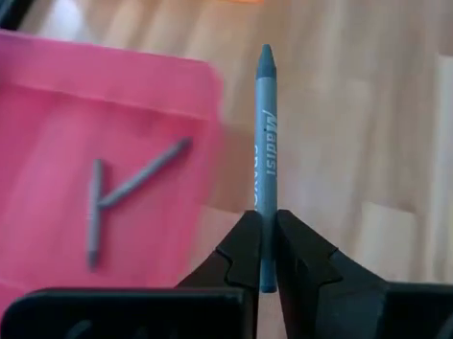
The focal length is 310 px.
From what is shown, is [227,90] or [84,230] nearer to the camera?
[84,230]

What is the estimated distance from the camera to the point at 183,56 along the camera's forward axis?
30.1cm

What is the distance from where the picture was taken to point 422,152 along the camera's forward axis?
9.27 inches

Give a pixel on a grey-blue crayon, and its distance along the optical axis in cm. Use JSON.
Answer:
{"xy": [265, 142], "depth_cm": 10.3}

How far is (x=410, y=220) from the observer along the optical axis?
0.221 metres

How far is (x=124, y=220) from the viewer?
0.252m

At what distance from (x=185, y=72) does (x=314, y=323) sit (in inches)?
7.61

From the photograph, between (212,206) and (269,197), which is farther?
(212,206)

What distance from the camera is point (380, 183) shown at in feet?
0.763

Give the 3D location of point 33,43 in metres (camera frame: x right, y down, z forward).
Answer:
(-0.148, -0.097, 0.245)

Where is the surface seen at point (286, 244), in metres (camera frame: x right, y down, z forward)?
(0.016, 0.020, 0.080)

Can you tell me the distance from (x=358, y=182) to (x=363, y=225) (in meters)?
0.033

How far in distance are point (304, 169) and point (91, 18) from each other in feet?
0.893

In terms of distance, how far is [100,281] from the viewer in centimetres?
23.8

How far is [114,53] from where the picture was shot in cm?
22.6

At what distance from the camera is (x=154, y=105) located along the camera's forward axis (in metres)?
0.280

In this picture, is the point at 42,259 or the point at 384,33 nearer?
the point at 42,259

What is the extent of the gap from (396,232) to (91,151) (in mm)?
256
